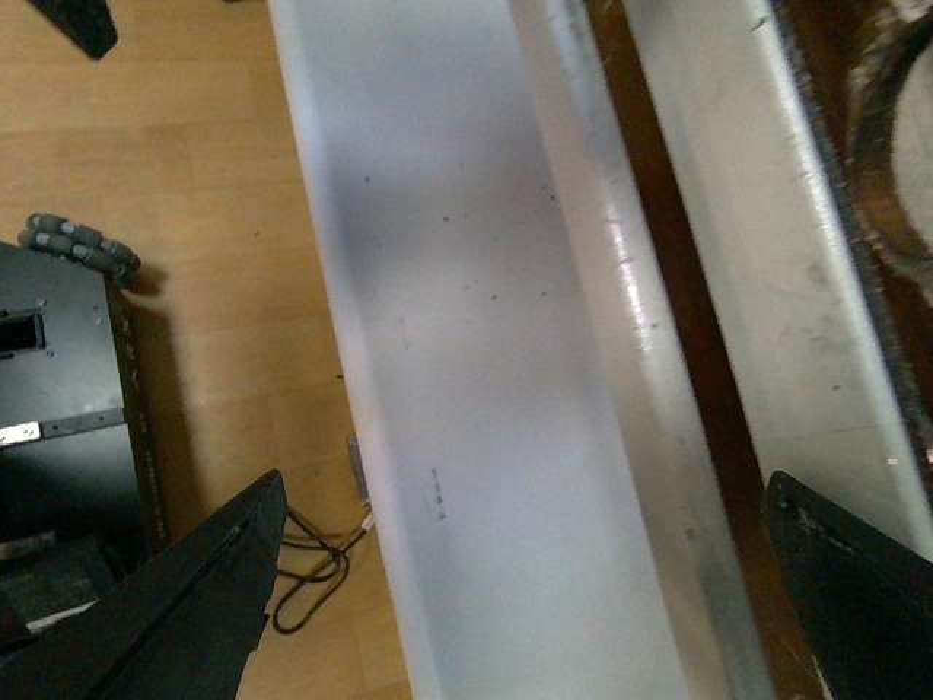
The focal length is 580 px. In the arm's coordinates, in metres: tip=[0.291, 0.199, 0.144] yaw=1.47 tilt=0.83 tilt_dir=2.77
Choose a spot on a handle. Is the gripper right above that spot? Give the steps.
Handle: pixel (656, 365)
Spot straight below the gripper: (381, 502)
Gap right in the picture ≈ 0.031 m
Gap up in the picture ≈ 0.024 m
Picture right, in the arm's axes = (cos(yaw), sin(yaw)) = (cos(1.47), sin(1.47)) = (0.101, 0.995)
Picture up, in the arm's axes = (-sin(yaw), cos(yaw)) = (-0.995, 0.101)
Move = gap right × picture right + gap up × picture up = 0.031 × (0.101, 0.995) + 0.024 × (-0.995, 0.101) = (-0.021, 0.033) m
Target = tip + move = (0.291, 0.199) + (-0.021, 0.033) = (0.270, 0.232) m
Distance to move = √((-0.021)² + 0.033²) = 0.039 m
Lined up (within 0.02 m)? 0.039 ≥ 0.02, so no
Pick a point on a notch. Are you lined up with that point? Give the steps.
Notch: pixel (889, 131)
Spot straight below the gripper: (381, 502)
Gap right in the picture ≈ 0.044 m
Gap up in the picture ≈ 0.052 m
Picture right, in the arm's axes = (cos(yaw), sin(yaw)) = (cos(1.47), sin(1.47)) = (0.101, 0.995)
Picture up, in the arm's axes = (-sin(yaw), cos(yaw)) = (-0.995, 0.101)
Move = gap right × picture right + gap up × picture up = 0.044 × (0.101, 0.995) + 0.052 × (-0.995, 0.101) = (-0.047, 0.049) m
Target = tip + move = (0.291, 0.199) + (-0.047, 0.049) = (0.244, 0.248) m
Distance to move = √((-0.047)² + 0.049²) = 0.068 m
Lined up (within 0.02 m)? 0.068 ≥ 0.02, so no
